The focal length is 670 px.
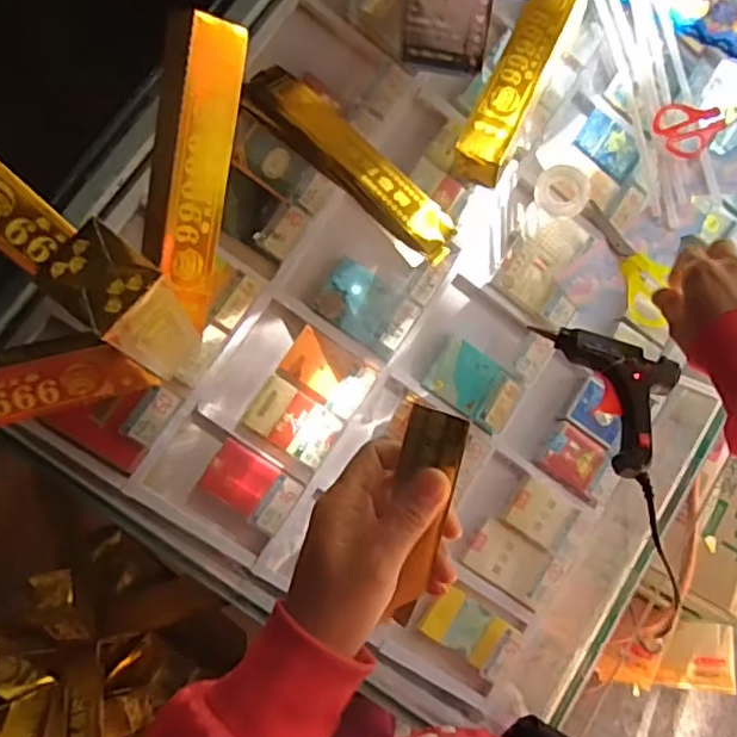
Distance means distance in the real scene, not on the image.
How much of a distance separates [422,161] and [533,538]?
0.406 meters

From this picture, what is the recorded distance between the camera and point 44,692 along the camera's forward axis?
2.433 ft

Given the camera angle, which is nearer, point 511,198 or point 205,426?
point 205,426

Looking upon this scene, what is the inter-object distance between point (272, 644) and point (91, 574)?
1.876 ft

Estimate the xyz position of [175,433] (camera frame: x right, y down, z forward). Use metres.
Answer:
(-0.182, 0.064, 0.644)

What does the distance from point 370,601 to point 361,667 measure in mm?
47

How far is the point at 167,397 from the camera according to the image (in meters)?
0.622

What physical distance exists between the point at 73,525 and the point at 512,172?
2.371 feet

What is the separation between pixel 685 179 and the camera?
1.925ft

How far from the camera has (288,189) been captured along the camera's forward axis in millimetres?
661

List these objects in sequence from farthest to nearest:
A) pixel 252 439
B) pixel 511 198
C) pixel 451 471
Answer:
pixel 511 198, pixel 252 439, pixel 451 471

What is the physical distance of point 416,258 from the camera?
585 mm

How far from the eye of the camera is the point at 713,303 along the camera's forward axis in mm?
442

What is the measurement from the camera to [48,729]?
2.267ft

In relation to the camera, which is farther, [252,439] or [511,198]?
[511,198]

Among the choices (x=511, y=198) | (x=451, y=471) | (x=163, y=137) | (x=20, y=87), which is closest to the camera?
(x=451, y=471)

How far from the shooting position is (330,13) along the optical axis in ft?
2.331

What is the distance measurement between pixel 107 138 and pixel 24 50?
55.14 inches

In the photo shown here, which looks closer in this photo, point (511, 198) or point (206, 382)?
point (206, 382)

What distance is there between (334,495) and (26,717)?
1.857ft

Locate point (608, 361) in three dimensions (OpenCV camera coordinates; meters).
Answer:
(0.191, -0.004, 0.525)

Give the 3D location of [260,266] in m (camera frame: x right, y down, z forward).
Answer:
(-0.102, -0.096, 0.653)

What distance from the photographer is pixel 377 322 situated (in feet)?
2.243
